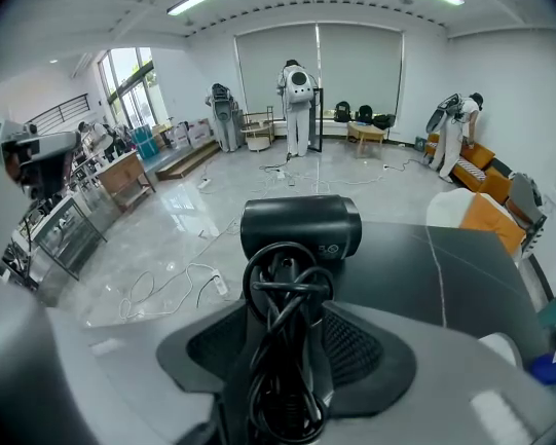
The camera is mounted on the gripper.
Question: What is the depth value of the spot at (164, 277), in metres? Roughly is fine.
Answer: 1.10 m.

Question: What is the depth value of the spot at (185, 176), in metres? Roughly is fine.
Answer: 2.59 m.

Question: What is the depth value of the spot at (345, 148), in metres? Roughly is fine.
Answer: 2.65 m.

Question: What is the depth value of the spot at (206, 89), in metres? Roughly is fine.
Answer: 3.01 m.

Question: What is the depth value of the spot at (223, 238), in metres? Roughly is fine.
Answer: 1.33 m.

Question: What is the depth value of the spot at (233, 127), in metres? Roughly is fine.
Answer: 2.99 m.

